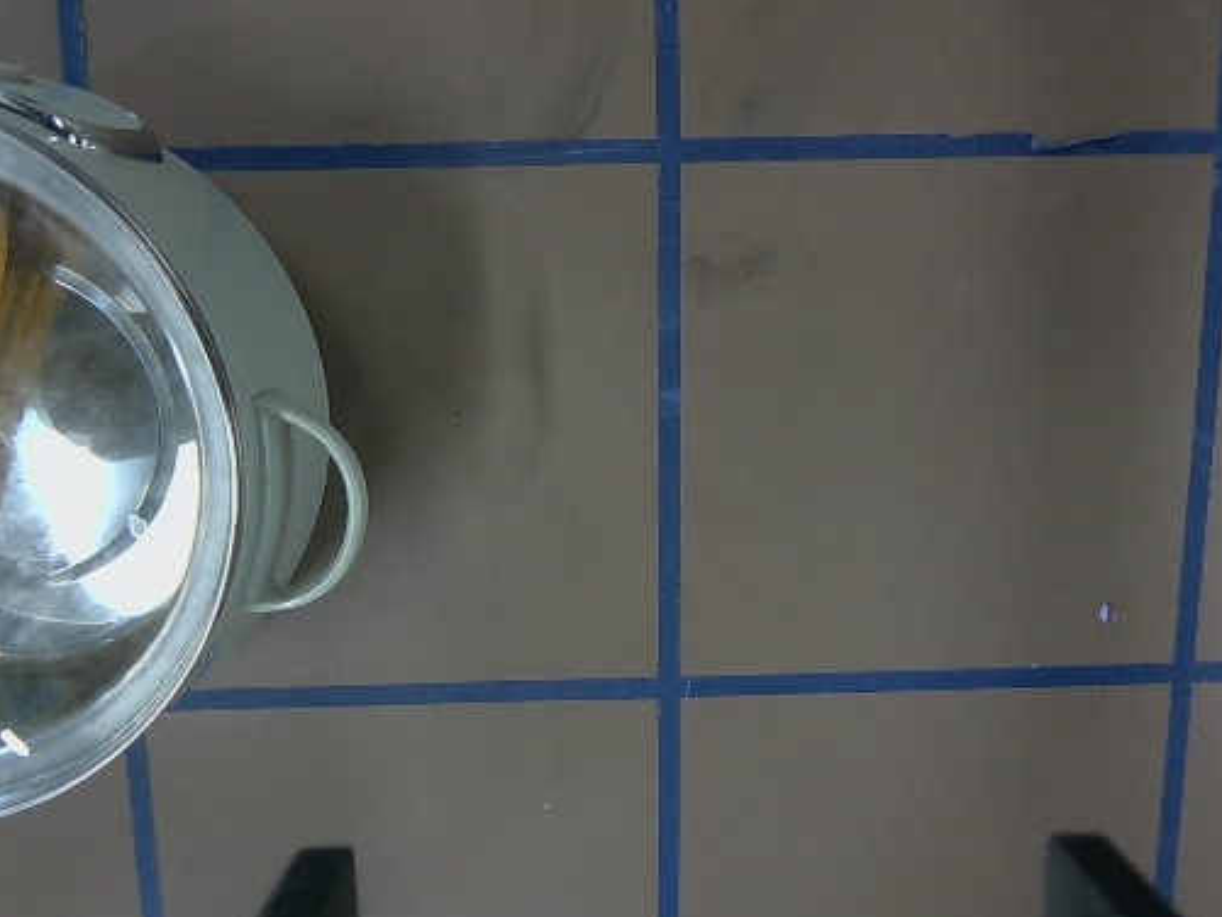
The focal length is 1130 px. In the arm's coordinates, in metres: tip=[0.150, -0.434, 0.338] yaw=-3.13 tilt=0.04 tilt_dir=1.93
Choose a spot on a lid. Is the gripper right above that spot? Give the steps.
Lid: at (30, 435)
Going straight down, the gripper lands at: (626, 476)
Offset right in the picture ~ -0.229 m
Offset up in the picture ~ 0.032 m
Picture right, in the arm's axes = (cos(yaw), sin(yaw)) = (cos(-3.13), sin(-3.13)) = (-1.000, -0.012)
Picture up, in the arm's axes = (-sin(yaw), cos(yaw)) = (0.012, -1.000)
Move = offset right * picture right + offset up * picture up = -0.229 * (-1.000, -0.012) + 0.032 * (0.012, -1.000) = (0.229, -0.029) m
Goal = tip + move = (0.150, -0.434) + (0.229, -0.029) = (0.379, -0.463) m
Distance to move = sqrt(0.229**2 + (-0.029)**2) = 0.231 m
Lined up (within 0.02 m)? 0.231 >= 0.02, so no
